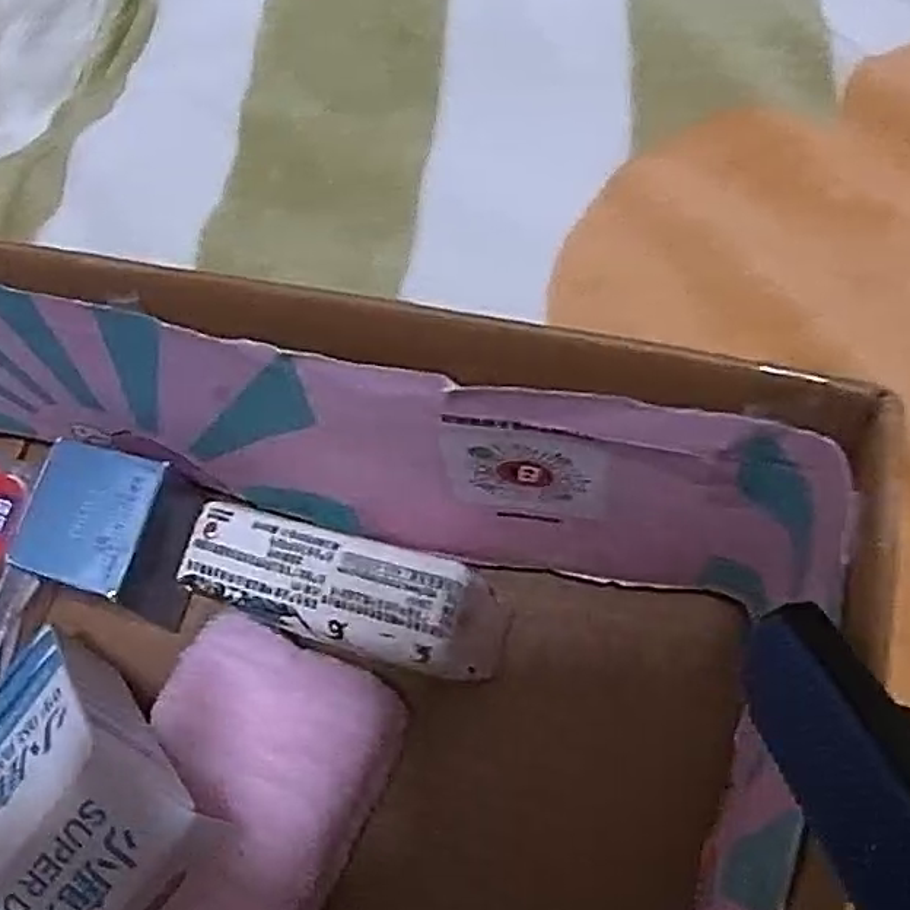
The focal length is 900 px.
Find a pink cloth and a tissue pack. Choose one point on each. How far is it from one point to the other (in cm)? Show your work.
Pink cloth: pixel (282, 782), depth ≈ 17.3 cm
Tissue pack: pixel (343, 584), depth ≈ 17.5 cm
Gap in the image plane ≈ 4.7 cm
Depth gap = 17.5 − 17.3 = 0.2 cm
Distance = √(gap in the image plane² + depth gap²) = √(4.7² + 0.2²) = 4.7 cm
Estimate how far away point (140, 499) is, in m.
0.216
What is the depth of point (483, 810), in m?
0.186
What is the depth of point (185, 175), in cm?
32.2
